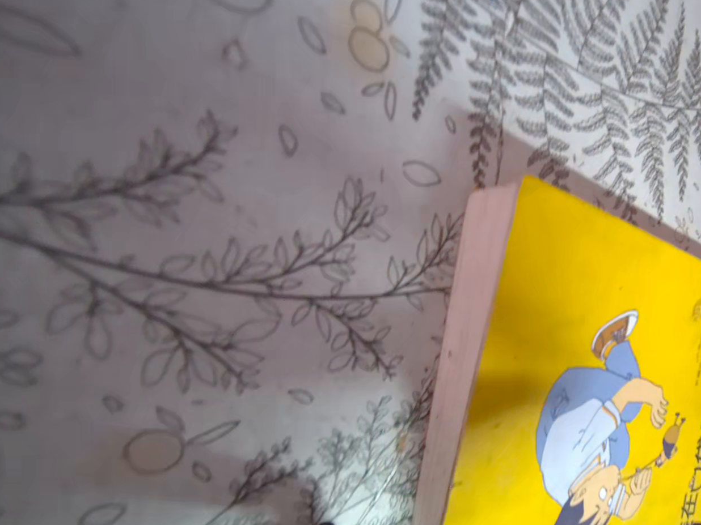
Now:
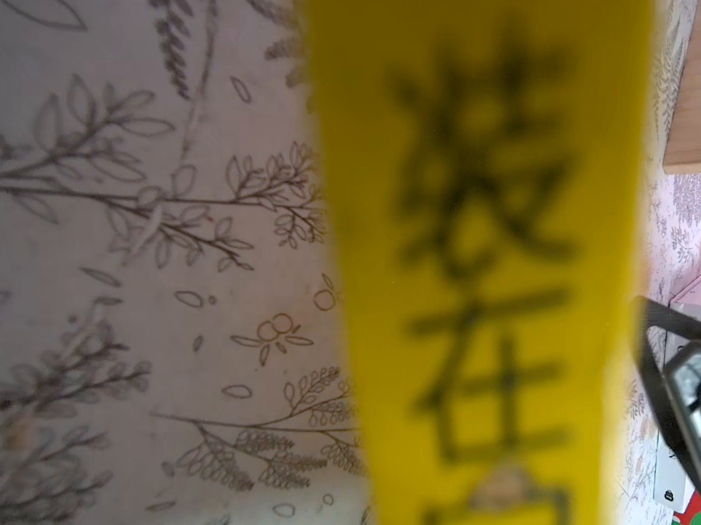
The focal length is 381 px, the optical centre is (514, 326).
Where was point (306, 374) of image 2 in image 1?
moved
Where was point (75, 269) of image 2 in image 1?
[435, 334]
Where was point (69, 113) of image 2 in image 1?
[438, 236]
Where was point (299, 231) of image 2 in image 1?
hidden
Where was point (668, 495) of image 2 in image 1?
out of view
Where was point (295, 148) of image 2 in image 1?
hidden
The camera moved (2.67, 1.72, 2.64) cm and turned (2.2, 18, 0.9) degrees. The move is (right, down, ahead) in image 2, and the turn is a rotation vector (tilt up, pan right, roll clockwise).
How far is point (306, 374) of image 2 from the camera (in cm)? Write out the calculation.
In image 1: it moved, so can't triangulate
Estimated depth ≈ 10.9 cm
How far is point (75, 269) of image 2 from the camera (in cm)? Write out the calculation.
In image 1: (435, 334)
Lens distortion: small
With the camera's turn undone = (435, 334) rotated by (-2.2, -18, -0.9) degrees = (297, 353)
Parallax in x = 297 − 75 = 222 px
Pixels from centre = 297 − 514 = -217 px
Depth = (focal length × move right − pixels from centre × move ahead) / parallax = (381 × 2.67 − (-217) × 2.64) / 222 = (1017.27 − (-572.88)) / 222 = 1590.15 / 222 = 7.2 cm
